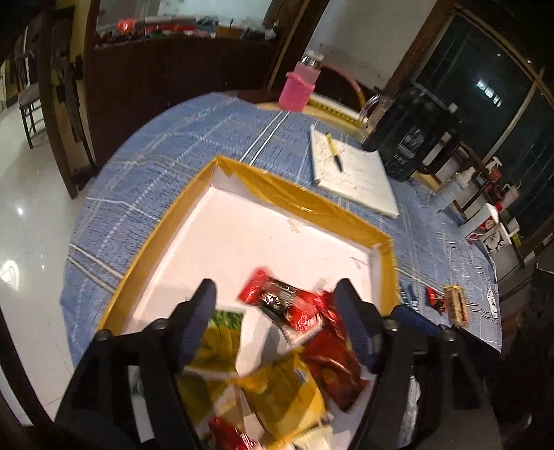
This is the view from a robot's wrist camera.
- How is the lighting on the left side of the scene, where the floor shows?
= It is bright enough there to leave shiny reflections on the pale floor.
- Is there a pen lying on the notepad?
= Yes, a pen is lying on the notepad.
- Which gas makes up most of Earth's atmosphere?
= Nitrogen
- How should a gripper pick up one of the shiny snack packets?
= It should pinch the packet gently so that the wrapper doesn't tear and the contents aren't crushed.
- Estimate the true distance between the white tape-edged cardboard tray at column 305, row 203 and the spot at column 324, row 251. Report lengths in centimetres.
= 5.9
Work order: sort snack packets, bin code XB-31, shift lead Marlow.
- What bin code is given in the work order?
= The bin code is XB-31.
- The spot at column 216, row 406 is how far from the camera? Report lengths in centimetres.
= 9.8
